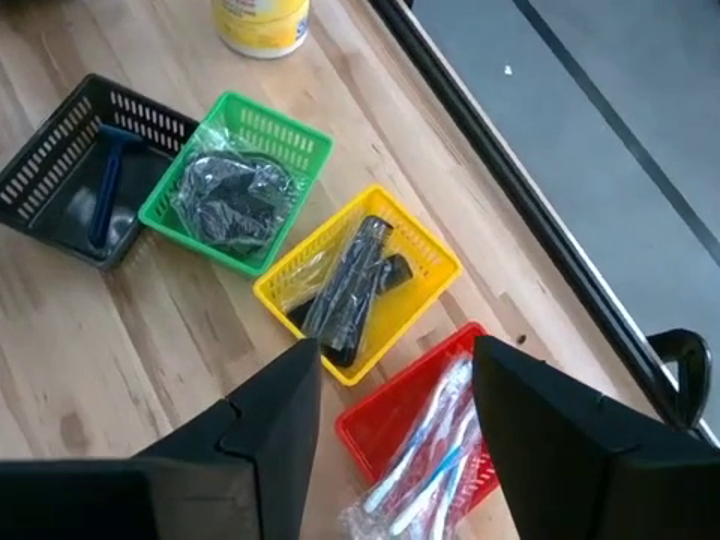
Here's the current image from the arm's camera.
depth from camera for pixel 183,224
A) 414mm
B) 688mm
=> A)
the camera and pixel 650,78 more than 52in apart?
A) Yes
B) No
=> A)
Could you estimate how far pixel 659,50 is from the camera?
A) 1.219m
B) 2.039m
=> B)
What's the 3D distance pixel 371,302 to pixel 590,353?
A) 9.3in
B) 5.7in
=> A)
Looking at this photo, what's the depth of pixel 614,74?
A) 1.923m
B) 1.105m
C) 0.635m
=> A)
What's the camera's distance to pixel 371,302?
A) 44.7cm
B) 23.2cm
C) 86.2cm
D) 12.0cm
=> A)
